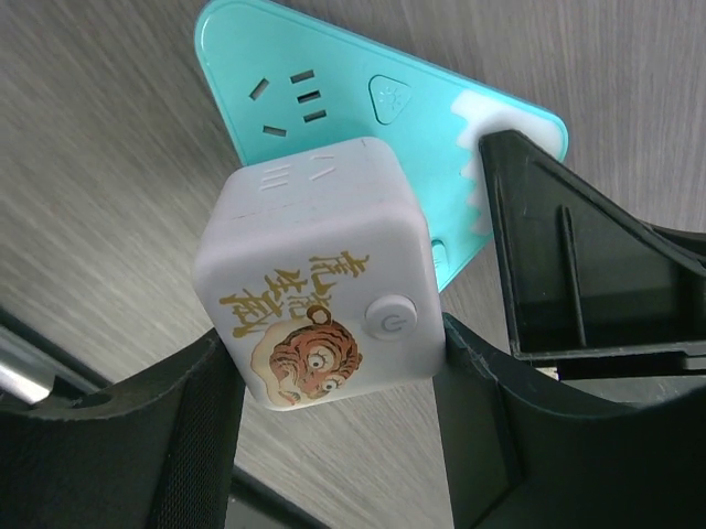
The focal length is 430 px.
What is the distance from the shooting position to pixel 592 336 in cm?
14.8

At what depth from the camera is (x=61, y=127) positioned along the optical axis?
149 mm

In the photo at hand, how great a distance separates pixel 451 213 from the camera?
6.72 inches

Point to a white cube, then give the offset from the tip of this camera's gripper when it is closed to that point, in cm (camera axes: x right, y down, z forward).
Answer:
(314, 281), offset (-0.6, -1.5, -4.9)

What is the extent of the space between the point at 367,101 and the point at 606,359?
4.70 inches

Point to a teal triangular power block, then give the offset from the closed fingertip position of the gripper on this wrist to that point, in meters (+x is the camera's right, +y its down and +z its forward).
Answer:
[332, 89], offset (-0.003, -0.073, -0.016)

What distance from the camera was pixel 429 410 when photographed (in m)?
0.34

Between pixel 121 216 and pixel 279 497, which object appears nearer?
pixel 121 216

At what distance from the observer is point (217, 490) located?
0.351 ft

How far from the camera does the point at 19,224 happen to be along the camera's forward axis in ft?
0.52

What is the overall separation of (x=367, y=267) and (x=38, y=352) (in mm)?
177

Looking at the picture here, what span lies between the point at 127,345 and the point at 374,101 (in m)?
0.16

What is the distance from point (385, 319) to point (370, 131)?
0.07m

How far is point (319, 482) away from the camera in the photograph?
329 millimetres

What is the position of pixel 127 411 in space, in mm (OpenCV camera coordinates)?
(-35, 22, 66)

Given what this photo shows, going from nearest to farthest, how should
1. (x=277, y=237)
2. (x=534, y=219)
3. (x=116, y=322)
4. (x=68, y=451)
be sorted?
1. (x=68, y=451)
2. (x=277, y=237)
3. (x=534, y=219)
4. (x=116, y=322)

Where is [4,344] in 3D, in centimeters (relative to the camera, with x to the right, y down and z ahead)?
(-15.0, 3.3, 18.4)

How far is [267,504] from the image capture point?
1.052 feet

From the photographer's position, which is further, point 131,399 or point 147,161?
point 147,161
